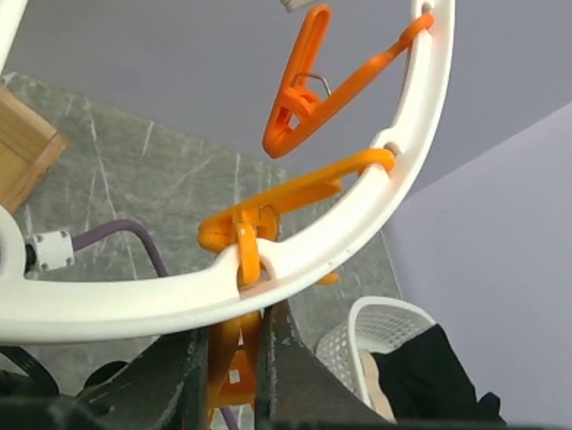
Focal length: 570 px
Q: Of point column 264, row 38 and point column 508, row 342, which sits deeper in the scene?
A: point column 508, row 342
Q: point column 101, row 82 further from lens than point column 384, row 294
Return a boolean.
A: false
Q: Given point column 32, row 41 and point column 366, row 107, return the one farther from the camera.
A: point column 366, row 107
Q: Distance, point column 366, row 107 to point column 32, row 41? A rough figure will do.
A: 45 cm
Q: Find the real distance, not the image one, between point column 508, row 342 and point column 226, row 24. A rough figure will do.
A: 64 cm
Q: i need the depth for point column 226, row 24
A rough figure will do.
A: 64 cm
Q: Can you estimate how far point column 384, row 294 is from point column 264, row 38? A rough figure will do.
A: 48 cm
